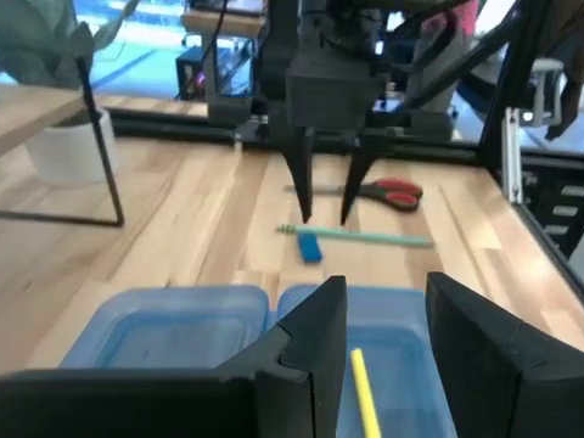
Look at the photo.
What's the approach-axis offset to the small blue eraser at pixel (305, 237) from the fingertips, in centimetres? around 31.9 cm
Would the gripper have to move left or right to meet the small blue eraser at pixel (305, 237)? left
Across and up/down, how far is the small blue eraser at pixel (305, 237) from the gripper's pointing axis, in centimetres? left by 6.1 cm / down by 11.4 cm
